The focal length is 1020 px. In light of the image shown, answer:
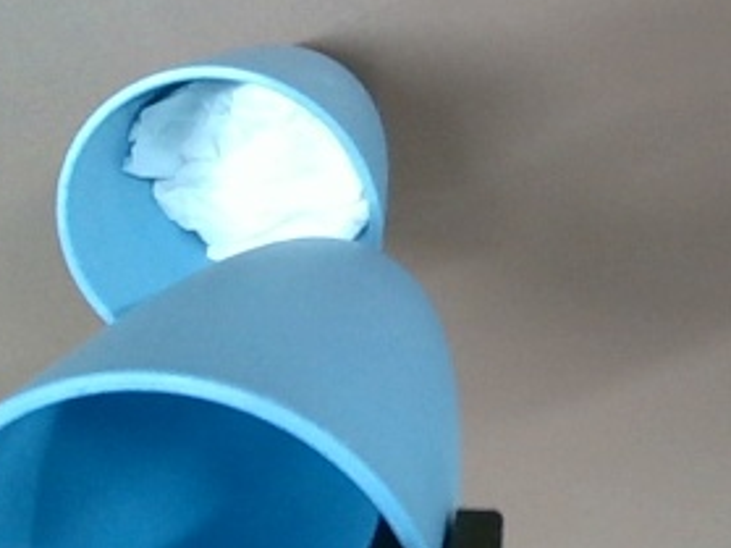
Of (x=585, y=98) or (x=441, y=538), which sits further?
(x=585, y=98)

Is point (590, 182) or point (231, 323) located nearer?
point (231, 323)

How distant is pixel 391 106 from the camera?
0.342 metres

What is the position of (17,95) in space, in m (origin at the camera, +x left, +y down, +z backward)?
(0.116, -0.061, -0.357)

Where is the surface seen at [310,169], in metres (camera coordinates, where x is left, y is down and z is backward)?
(0.015, -0.031, -0.302)

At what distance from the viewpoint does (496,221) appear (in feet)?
1.155

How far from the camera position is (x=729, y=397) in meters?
0.366

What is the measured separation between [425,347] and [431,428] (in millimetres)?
27

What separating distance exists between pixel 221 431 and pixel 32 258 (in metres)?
0.176

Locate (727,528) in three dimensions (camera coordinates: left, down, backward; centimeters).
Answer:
(-14.1, 9.9, -38.6)

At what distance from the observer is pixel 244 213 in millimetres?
310

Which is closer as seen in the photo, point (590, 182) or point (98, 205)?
point (98, 205)

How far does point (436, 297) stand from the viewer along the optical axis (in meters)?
0.365

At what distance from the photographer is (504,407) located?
0.378 metres

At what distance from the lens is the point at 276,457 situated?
0.234 metres

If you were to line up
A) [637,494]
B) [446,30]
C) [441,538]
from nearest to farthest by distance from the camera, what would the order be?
[441,538] < [446,30] < [637,494]

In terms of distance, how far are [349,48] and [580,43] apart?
0.251ft

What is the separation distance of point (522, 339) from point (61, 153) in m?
0.173

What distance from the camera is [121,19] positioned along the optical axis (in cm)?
34.3

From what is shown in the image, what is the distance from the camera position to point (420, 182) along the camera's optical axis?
1.150ft

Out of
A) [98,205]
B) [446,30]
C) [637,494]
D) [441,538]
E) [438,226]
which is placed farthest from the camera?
[637,494]

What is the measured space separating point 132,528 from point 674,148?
0.218 metres

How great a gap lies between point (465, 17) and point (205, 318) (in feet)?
0.658
